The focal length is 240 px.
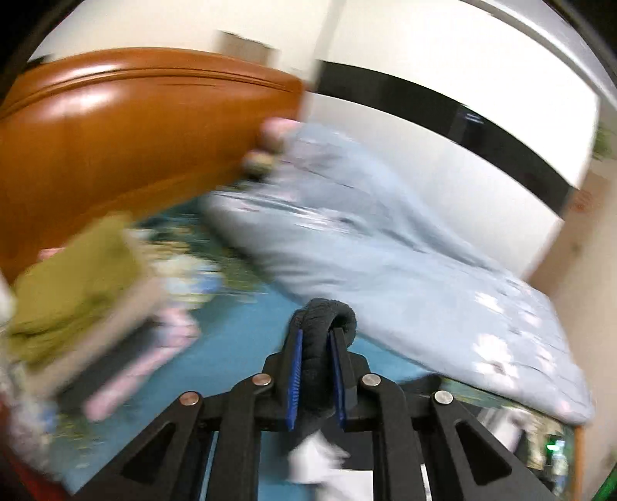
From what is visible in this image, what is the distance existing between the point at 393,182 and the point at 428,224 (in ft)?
0.763

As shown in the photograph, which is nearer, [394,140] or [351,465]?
[351,465]

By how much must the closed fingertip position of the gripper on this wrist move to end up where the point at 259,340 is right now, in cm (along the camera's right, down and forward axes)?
(-11.5, 12.1, 37.3)

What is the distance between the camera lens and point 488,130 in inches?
38.95

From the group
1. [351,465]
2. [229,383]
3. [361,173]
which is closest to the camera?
[351,465]

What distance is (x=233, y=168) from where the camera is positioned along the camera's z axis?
0.955 m

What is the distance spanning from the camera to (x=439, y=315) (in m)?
0.642

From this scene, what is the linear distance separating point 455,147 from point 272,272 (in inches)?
55.06

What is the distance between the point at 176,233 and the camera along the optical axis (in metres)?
0.680

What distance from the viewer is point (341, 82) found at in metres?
1.216

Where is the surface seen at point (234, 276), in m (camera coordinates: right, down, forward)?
(-0.209, 0.018, 0.624)

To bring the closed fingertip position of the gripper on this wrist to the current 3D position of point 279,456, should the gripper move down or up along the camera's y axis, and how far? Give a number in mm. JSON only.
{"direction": "down", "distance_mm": 291}

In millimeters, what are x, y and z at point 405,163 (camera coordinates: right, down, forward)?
(610, -696, 1350)

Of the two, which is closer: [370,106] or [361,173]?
[361,173]

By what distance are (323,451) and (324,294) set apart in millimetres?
368

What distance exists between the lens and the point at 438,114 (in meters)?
1.094

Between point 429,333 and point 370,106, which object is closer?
point 429,333

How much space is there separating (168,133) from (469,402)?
1.218m

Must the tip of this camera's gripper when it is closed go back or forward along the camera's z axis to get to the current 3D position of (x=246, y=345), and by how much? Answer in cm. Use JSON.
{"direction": "forward", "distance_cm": 35.3}

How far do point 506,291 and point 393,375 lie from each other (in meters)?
0.924

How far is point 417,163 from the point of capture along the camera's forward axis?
131.8cm

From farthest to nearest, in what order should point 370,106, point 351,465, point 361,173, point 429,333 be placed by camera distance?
point 370,106
point 361,173
point 429,333
point 351,465

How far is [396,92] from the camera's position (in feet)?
3.702

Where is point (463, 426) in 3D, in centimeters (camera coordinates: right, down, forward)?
(4.9, 5.0, 5.2)

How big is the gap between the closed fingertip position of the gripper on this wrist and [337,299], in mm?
465

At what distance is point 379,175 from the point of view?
83.7 cm

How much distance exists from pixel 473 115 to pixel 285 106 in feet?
3.805
